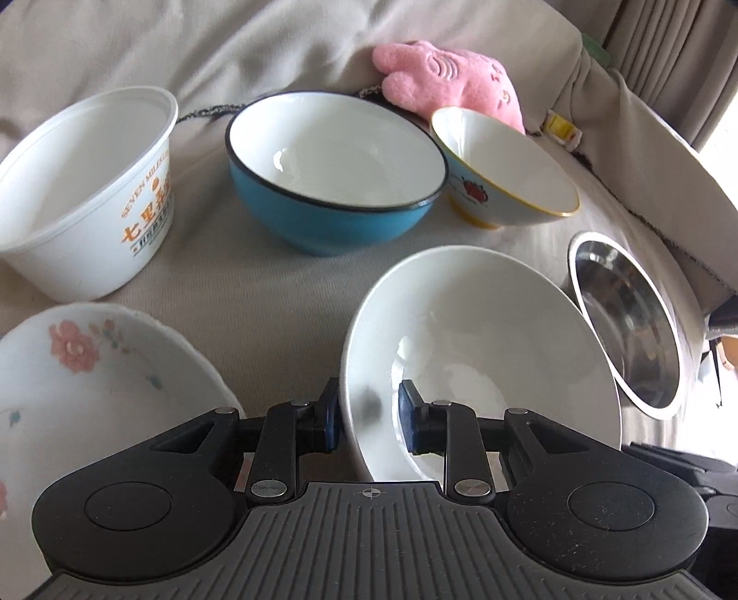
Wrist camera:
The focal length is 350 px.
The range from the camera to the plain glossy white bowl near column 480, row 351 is 178 mm.
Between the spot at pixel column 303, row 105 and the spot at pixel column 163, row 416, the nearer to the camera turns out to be the spot at pixel column 163, row 416.
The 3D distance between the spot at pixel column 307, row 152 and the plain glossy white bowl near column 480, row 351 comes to 179 mm.
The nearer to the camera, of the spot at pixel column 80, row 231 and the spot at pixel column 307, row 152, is the spot at pixel column 80, row 231.
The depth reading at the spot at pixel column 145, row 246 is 161 mm.
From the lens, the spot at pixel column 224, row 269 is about 197 mm away.
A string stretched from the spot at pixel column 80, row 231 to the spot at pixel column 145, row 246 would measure 50 mm.
